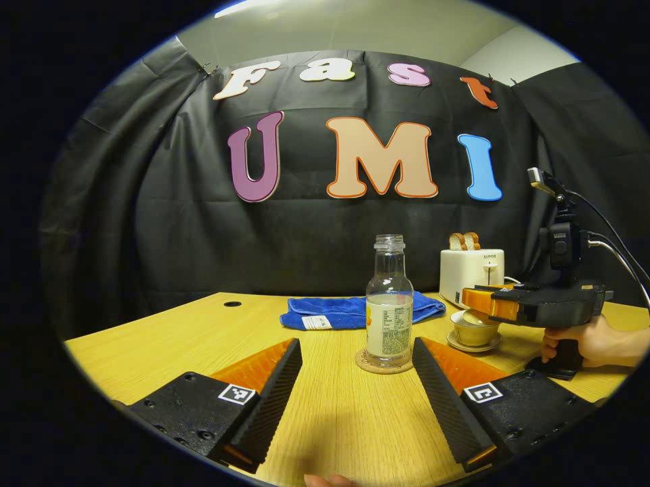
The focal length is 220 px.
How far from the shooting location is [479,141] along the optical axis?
1.848 ft

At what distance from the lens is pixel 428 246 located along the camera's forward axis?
61.3cm

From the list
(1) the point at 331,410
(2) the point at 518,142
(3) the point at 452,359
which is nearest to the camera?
(3) the point at 452,359

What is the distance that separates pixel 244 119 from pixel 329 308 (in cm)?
79.7

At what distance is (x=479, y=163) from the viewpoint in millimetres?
564

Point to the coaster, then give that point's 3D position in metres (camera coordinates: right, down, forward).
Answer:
(384,363), at (0.070, 0.175, 0.230)

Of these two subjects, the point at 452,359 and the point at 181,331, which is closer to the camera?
the point at 452,359

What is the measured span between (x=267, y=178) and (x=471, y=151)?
693 millimetres

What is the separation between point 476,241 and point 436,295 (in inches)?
9.45

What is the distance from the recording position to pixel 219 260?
27.35 inches

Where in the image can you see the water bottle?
(390, 304)

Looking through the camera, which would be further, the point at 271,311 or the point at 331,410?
the point at 271,311

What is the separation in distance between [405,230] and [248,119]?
2.385ft

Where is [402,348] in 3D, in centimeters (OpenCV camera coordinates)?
(9.1, 14.7, 22.6)

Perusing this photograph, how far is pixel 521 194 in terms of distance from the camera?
1.778 feet

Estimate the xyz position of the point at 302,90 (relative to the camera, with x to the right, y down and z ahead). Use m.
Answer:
(-0.116, -0.662, 0.638)

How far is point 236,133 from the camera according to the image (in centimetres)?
64.8

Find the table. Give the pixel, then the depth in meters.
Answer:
(194, 331), 0.370 meters

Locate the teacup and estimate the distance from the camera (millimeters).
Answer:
(476,329), 229 millimeters

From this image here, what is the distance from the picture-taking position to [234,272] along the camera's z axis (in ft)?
2.324

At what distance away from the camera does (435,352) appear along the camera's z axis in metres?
0.104
